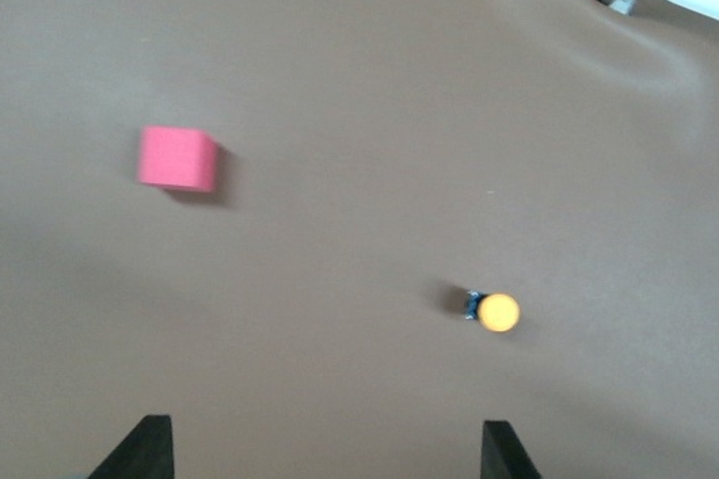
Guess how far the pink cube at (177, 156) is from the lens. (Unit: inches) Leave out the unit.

21.2

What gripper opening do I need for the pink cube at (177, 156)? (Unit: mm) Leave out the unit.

75

